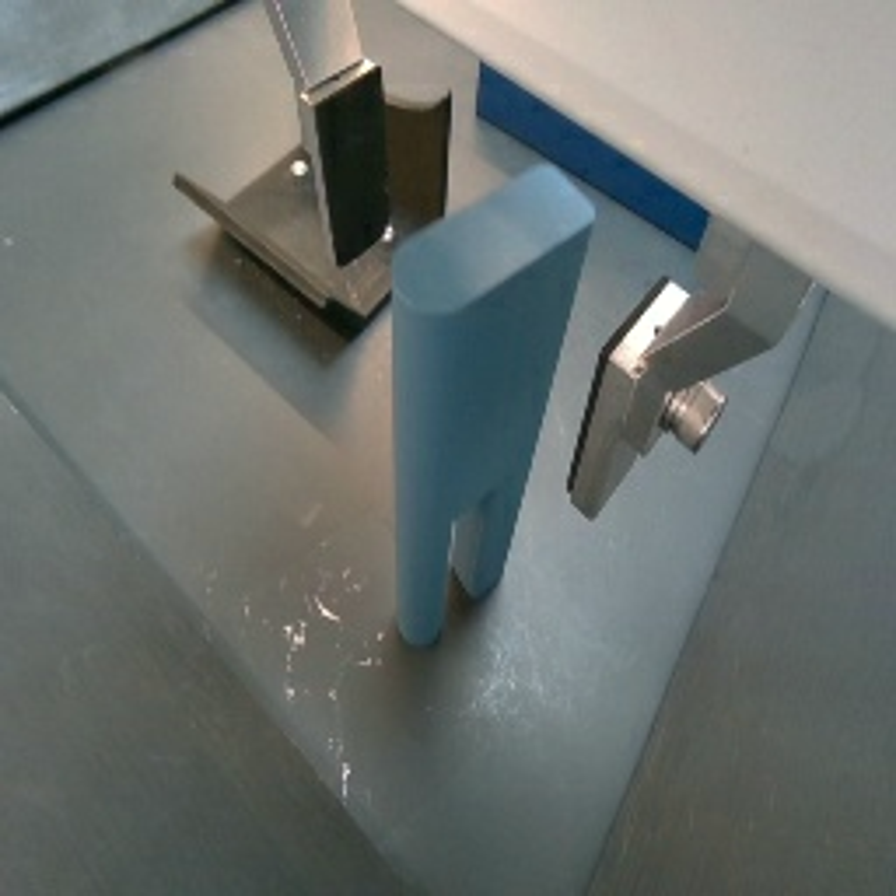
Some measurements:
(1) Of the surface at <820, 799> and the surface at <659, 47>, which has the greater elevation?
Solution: the surface at <659, 47>
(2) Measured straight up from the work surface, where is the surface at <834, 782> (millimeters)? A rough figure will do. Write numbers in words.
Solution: fifty-four millimetres
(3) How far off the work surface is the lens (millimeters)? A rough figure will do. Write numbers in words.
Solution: two hundred thirty-one millimetres
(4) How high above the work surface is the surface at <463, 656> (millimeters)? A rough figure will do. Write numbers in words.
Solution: zero millimetres
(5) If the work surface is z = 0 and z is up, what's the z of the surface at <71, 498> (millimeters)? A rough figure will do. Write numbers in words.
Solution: seventeen millimetres
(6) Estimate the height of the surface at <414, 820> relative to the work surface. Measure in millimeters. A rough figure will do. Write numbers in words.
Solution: zero millimetres
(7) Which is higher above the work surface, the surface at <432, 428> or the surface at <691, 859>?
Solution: the surface at <432, 428>
